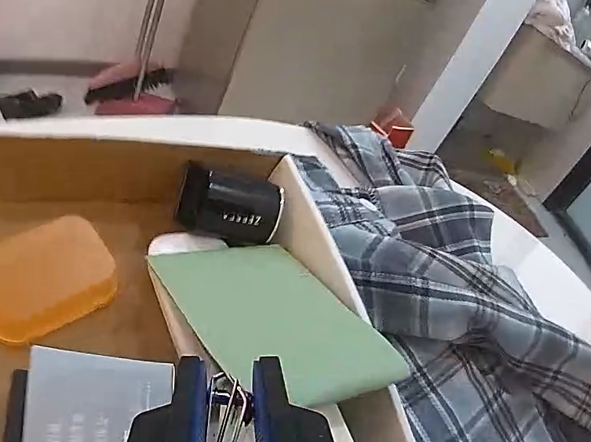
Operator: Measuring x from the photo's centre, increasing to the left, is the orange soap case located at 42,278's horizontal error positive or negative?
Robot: positive
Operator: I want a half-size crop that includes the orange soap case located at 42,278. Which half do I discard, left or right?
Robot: right
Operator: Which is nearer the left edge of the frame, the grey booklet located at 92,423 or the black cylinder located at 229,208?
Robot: the grey booklet
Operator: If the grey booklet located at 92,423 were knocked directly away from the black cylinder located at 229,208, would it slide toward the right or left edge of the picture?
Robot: left
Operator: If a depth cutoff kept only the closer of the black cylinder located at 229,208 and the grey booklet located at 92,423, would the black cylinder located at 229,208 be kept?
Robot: no
